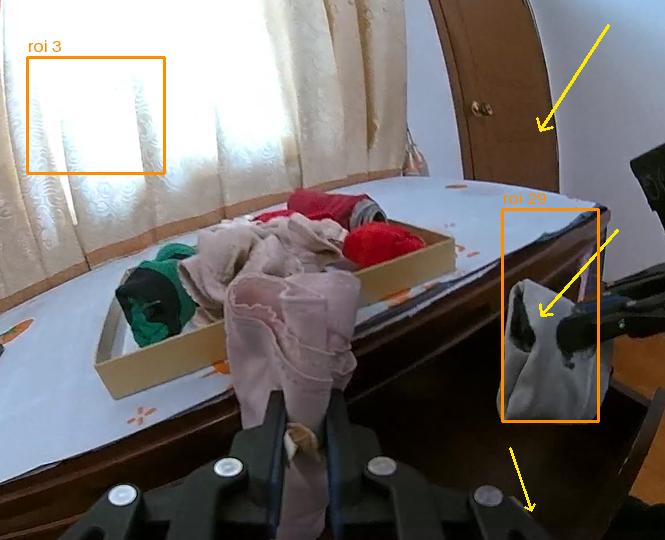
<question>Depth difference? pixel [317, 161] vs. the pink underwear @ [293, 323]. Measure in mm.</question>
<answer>670</answer>
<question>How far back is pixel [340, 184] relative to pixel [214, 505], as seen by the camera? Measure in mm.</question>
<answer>777</answer>
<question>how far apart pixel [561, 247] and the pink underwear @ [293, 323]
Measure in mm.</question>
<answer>400</answer>
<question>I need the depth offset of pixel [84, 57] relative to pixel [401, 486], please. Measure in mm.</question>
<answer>370</answer>
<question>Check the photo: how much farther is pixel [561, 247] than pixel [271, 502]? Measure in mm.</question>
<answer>303</answer>
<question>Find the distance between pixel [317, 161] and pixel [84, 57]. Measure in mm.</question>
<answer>565</answer>
